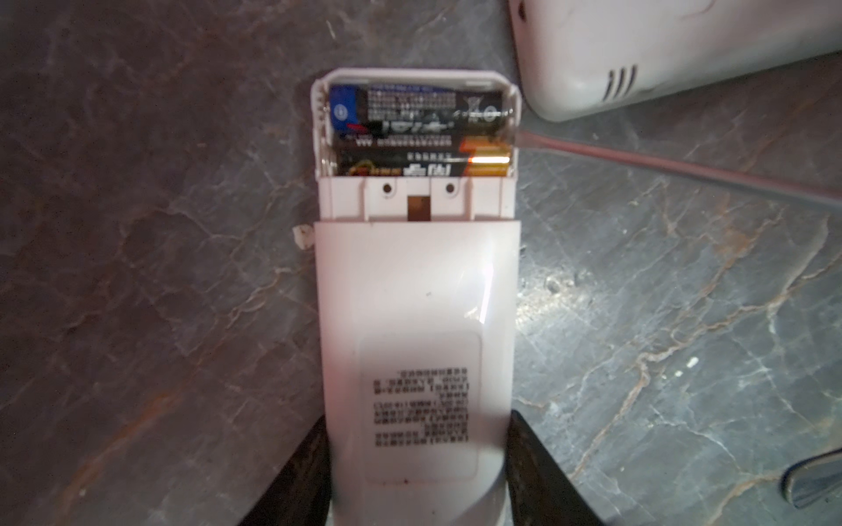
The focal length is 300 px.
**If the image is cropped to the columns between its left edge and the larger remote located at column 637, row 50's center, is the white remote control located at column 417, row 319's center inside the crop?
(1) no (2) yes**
(2) yes

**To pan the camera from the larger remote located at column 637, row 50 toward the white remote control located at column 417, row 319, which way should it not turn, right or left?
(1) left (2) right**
(2) right

